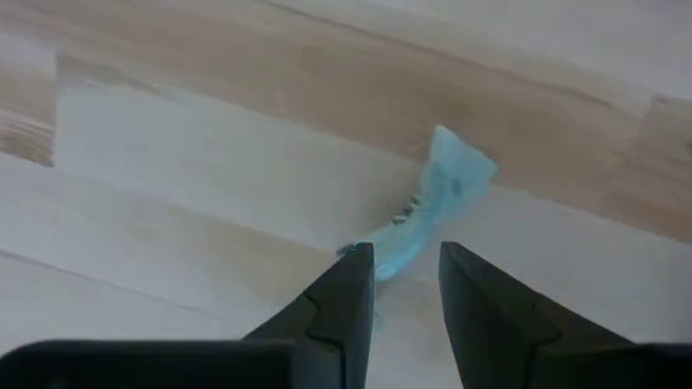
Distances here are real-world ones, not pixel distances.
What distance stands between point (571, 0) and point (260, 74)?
99mm

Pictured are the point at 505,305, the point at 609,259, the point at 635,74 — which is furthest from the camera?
the point at 609,259

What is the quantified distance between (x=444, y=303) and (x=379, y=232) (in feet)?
0.178

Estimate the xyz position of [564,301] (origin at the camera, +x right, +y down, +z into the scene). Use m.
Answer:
(0.081, 0.040, 0.149)

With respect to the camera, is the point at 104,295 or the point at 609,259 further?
the point at 104,295

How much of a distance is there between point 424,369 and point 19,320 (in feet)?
0.592

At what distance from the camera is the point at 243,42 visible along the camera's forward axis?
13.6cm

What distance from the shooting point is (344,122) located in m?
0.139

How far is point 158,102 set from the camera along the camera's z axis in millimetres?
147

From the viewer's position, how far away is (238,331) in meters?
0.176

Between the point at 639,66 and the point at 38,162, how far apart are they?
8.39 inches

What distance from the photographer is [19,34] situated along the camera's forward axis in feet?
0.480

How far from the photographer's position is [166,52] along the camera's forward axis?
0.461 ft

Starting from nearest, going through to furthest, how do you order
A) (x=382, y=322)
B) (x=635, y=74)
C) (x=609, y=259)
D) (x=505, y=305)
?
(x=505, y=305) < (x=635, y=74) < (x=609, y=259) < (x=382, y=322)

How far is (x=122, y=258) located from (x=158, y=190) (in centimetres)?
3.7

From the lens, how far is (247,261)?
6.44 inches

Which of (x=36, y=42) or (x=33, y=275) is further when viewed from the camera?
(x=33, y=275)

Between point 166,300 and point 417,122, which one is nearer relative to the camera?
point 417,122

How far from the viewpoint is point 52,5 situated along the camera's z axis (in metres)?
0.141

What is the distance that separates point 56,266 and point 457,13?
0.610 ft

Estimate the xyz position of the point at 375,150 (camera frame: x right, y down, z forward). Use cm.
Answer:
(1.0, -1.5, 14.1)

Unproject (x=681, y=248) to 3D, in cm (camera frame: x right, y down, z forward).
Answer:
(11.6, 1.9, 13.5)

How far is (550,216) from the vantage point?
139mm
